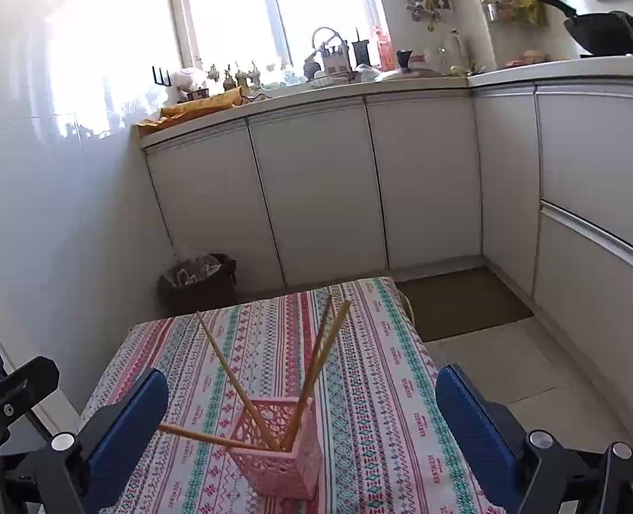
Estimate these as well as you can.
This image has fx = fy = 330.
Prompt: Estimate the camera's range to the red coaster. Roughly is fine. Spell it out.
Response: Not in the image.

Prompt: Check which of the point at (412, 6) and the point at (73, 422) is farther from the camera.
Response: The point at (412, 6).

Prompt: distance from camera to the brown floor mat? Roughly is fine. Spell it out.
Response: Forty-four inches.

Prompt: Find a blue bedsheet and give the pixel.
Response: Not in view.

